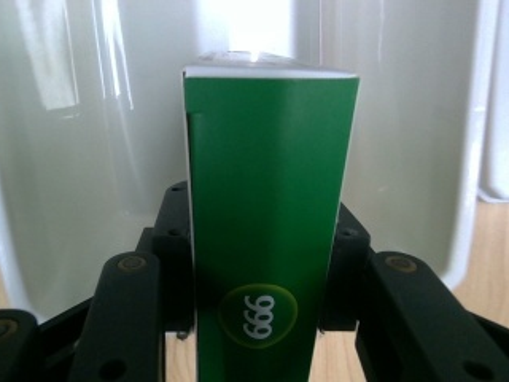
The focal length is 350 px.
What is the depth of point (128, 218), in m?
0.256
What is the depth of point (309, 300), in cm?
7.8
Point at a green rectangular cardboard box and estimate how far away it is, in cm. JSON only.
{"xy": [271, 105], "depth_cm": 6.3}
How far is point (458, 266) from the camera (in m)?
0.137
